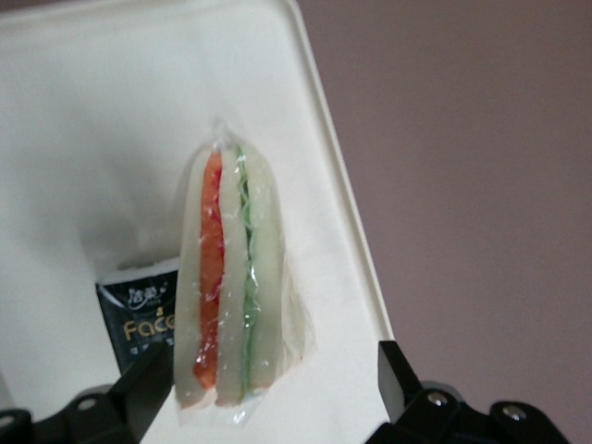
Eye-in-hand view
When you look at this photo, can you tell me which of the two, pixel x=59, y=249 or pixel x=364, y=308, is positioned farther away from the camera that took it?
pixel x=364, y=308

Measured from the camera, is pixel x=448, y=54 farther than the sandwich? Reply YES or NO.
YES

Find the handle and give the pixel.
Not visible

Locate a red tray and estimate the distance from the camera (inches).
Red tray not found

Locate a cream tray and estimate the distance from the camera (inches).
x=111, y=111, 8.7 inches

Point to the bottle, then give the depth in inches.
No bottle in view

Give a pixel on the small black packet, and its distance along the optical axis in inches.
x=138, y=314, 8.2 inches

